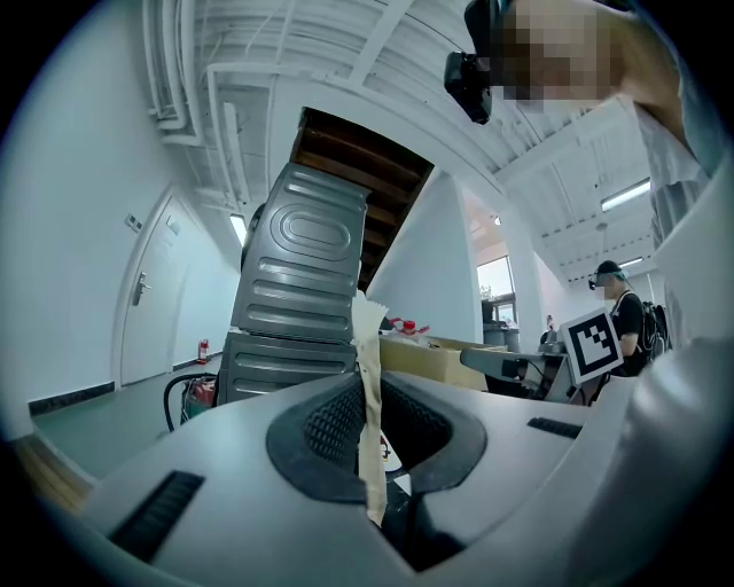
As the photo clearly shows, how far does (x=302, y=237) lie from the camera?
2.281 ft

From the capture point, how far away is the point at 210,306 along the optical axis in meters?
2.597

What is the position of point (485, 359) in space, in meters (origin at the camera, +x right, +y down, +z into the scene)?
(0.143, 0.087, 0.179)

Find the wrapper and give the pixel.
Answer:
[368, 401]

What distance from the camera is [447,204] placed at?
1424 millimetres

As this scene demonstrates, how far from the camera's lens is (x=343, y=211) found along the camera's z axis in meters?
0.813

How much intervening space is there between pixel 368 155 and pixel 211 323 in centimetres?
393.0

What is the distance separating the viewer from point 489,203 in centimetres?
162.2

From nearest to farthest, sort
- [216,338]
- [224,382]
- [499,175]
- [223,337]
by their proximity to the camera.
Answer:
[224,382] < [499,175] < [216,338] < [223,337]

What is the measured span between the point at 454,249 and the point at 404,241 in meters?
0.806

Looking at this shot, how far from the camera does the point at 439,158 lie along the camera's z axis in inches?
49.46

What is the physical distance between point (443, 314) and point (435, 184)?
54.01 inches

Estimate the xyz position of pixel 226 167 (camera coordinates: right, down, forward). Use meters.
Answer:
(-1.430, -1.220, 1.229)

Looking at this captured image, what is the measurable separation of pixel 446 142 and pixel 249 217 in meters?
2.707

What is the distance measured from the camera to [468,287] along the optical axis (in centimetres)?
112.9

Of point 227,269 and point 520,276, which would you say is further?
point 227,269

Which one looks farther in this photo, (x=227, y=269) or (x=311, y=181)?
(x=227, y=269)

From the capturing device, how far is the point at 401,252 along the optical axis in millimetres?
2013
